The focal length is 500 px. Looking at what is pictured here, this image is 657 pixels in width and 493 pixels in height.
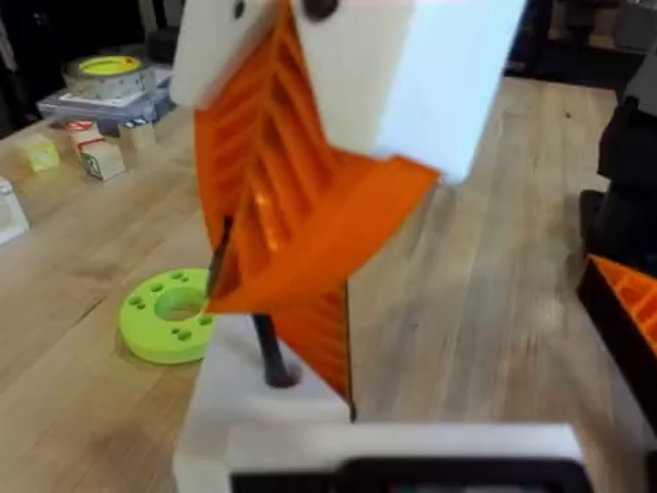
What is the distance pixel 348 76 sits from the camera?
0.336 ft

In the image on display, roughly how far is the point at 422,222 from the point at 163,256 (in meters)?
0.253

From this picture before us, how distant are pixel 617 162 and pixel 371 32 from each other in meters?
0.366

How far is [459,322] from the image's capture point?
39.6 centimetres

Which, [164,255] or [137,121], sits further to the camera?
[137,121]

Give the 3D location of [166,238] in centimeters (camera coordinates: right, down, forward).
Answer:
(-15.4, -0.7, 48.1)

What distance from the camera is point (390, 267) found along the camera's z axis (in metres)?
0.450

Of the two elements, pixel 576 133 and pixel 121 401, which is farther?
pixel 576 133

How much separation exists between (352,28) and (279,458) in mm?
83

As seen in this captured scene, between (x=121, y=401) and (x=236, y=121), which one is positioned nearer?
(x=236, y=121)

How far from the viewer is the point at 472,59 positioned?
101 mm

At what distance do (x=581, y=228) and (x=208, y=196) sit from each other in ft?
1.486

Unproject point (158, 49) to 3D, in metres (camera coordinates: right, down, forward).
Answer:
(-0.279, -0.322, 0.835)

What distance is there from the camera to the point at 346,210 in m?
0.111

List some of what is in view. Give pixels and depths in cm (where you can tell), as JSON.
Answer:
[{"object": "thin black pin", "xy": [274, 359], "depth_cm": 11.4}, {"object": "white holder", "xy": [258, 425]}]

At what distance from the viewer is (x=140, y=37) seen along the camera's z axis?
8.762ft

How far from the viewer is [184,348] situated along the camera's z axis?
13.81 inches

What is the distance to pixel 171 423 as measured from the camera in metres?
0.323
